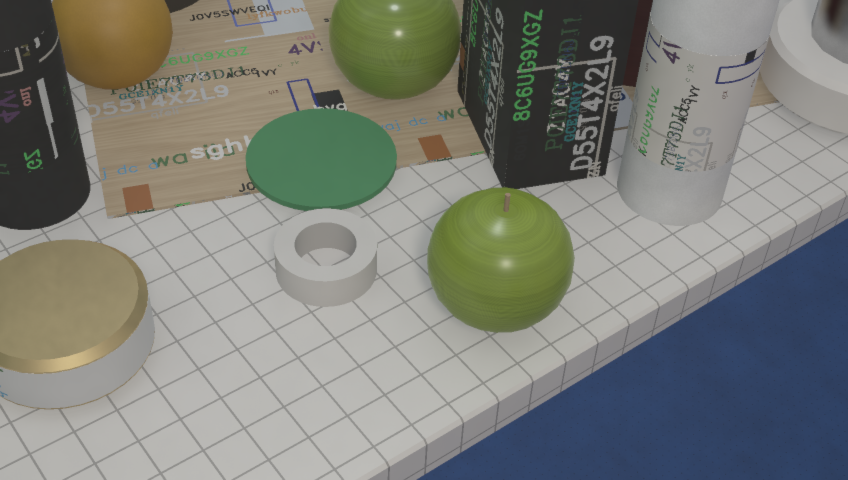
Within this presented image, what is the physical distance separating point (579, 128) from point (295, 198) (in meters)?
0.161

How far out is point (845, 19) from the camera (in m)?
0.702

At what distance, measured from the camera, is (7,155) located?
1.992ft

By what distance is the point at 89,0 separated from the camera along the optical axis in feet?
2.244

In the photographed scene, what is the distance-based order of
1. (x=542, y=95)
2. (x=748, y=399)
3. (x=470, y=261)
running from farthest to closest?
1. (x=748, y=399)
2. (x=542, y=95)
3. (x=470, y=261)

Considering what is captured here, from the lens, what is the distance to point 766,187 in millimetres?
690

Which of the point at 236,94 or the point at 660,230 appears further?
the point at 236,94

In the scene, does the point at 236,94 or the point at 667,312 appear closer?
the point at 667,312

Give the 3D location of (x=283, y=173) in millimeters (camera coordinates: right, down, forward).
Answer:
(-79, -37, 675)

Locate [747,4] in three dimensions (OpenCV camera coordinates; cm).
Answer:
(15.3, -11.1, 56.7)

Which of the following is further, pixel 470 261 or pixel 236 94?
pixel 236 94

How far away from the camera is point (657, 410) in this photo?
1394 mm

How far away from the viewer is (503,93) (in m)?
0.646

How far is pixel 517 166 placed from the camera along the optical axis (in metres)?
0.665

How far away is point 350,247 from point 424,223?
0.048 m

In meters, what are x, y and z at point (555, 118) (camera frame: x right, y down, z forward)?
(0.071, -0.066, 0.647)

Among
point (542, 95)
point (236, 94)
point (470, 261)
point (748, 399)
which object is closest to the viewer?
point (470, 261)

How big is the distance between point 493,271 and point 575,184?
14.7cm

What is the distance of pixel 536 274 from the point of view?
0.561m

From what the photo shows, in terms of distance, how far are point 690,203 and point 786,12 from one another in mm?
179

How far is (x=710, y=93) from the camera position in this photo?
0.600 metres

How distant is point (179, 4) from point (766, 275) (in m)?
0.999

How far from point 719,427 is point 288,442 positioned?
3.048 feet
